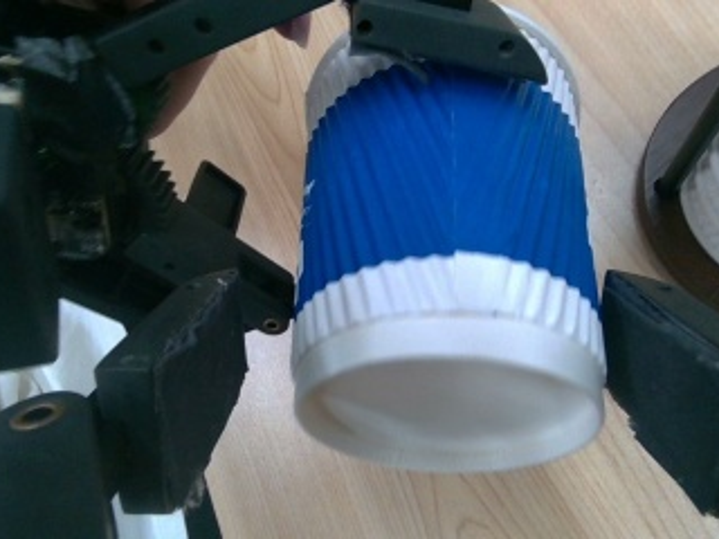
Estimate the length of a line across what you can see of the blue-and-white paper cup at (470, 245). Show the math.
Real span ≈ 5.5 cm
Opposite edges: (301, 263), (587, 233)
Span in the image = √((587 - 301)² + (263 - 233)²) = 288 px
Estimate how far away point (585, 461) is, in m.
0.174
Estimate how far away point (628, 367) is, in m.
0.097
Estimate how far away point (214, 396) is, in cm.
9.0
